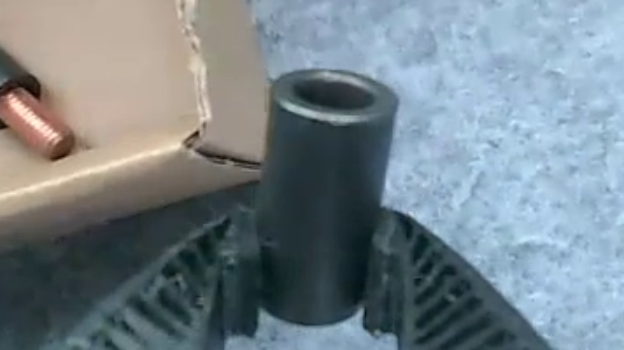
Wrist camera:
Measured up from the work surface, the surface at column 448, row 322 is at 0.08 metres.
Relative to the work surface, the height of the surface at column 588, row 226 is 0.00 metres.
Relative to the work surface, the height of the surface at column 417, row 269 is 0.08 metres.
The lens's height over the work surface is 0.19 metres.
